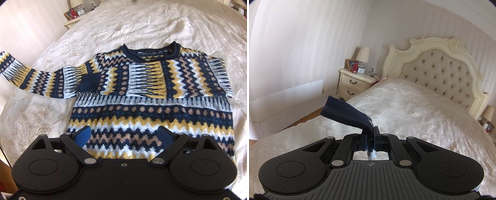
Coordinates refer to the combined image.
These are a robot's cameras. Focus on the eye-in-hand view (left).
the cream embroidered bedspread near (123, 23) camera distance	491 millimeters
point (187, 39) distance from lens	319 millimeters
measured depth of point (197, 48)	286 millimeters
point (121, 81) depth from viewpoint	279 millimeters
